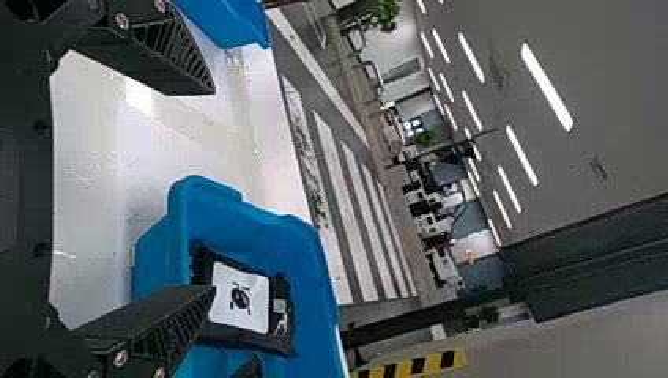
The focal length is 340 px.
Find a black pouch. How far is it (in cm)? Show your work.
Position in the image: (251, 314)
Edges: (237, 348), (249, 268)
Apparent size = sqrt((249 - 237)^2 + (348 - 268)^2) = 81 px
Real size: about 7.5 cm
Distance = focal length * real size / apparent size = 340 * 7.5 / 81 = 31.5 cm
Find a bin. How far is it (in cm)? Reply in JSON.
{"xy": [268, 240], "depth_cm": 39.0}
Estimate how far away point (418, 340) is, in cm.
477.2
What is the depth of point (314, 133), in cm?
368.4
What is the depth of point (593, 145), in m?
3.73
